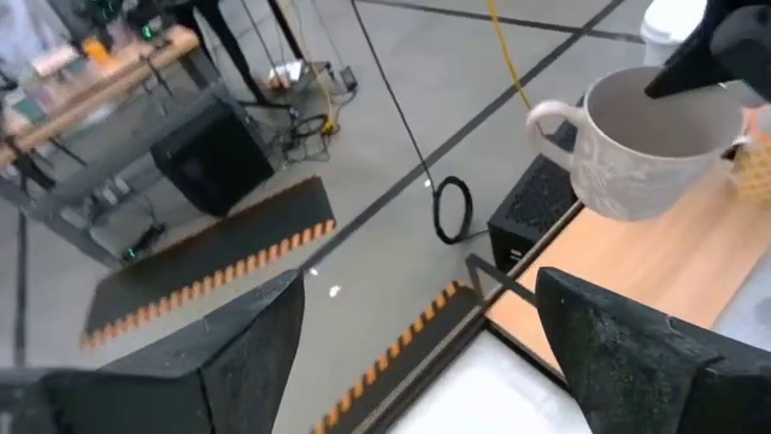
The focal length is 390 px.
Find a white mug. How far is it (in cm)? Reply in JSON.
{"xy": [652, 142], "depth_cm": 33.6}
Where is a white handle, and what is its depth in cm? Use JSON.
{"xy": [549, 109], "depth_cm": 30.8}
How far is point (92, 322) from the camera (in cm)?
210.7
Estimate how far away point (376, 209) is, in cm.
199.6
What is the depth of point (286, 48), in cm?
319.4
